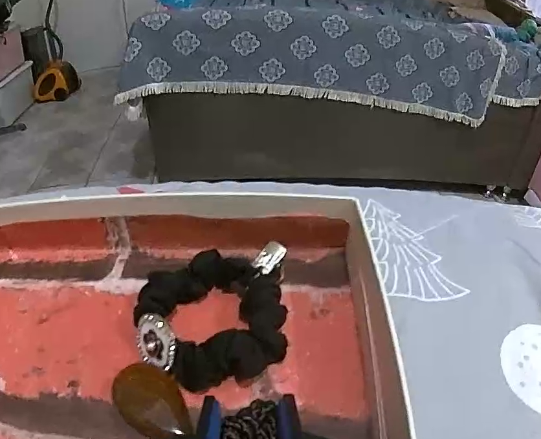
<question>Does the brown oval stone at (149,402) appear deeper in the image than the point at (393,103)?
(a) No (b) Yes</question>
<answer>a</answer>
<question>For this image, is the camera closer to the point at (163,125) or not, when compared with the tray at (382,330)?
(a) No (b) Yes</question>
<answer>a</answer>
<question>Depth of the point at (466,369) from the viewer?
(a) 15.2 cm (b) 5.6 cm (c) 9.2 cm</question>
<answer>a</answer>
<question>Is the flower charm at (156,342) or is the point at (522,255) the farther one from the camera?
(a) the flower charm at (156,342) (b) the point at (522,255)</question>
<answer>b</answer>
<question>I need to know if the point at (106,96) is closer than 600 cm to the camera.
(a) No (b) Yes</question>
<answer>b</answer>
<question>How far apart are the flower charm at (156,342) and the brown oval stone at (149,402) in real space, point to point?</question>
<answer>2.4 cm</answer>
